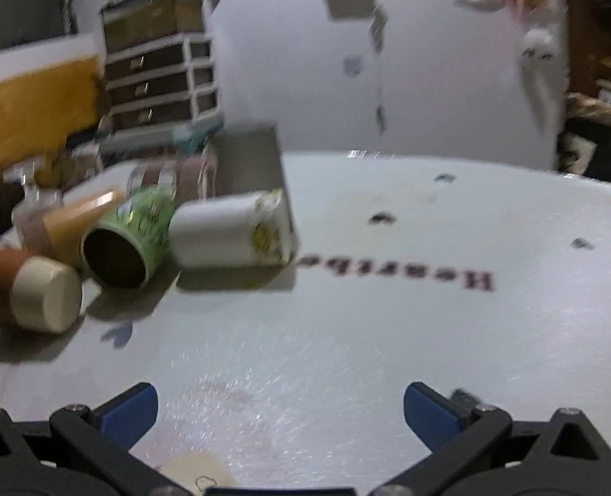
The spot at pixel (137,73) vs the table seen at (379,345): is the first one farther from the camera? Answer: Yes.
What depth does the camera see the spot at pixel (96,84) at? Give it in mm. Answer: Approximately 1362 millimetres.
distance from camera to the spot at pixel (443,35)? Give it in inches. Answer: Around 39.6 inches.
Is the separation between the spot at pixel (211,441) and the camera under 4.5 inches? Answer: No.
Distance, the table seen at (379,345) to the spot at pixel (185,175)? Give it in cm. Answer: Estimated: 28.7 centimetres.
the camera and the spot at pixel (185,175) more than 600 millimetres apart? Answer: No.
